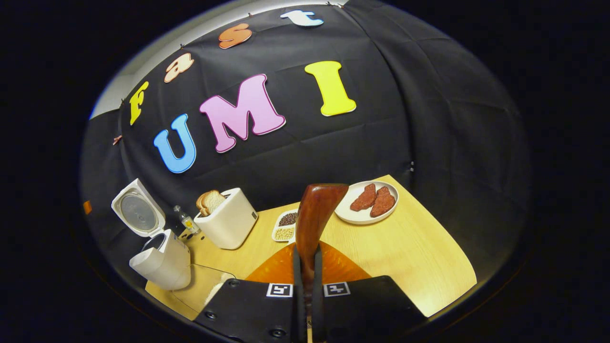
Q: distance the spot at pixel x=251, y=260 and the spot at pixel x=368, y=92
Answer in mm. Reply in plain English.
A: I'd say 844 millimeters.
Q: What's the z-distance of the small bottle from the camera, in mm? Reply in plain English.
A: 539 millimeters or so.
Q: Which sits closer to the camera, the spot at pixel x=228, y=245 or the wooden table at x=410, y=252, in this frame? Reply in plain English.
A: The wooden table at x=410, y=252, I think.
Q: Depth ordering question: the spot at pixel x=284, y=261 in front of the spot at pixel x=248, y=166 relative to the camera?
A: Yes
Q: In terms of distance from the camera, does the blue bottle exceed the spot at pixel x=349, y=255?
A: This photo doesn't show any blue bottle.
Q: I need the actual distance from the spot at pixel x=427, y=193 to the white toaster at x=229, y=219, not the on-screen one. Answer in mm. Reply in plain English.
A: They're about 906 millimeters apart.
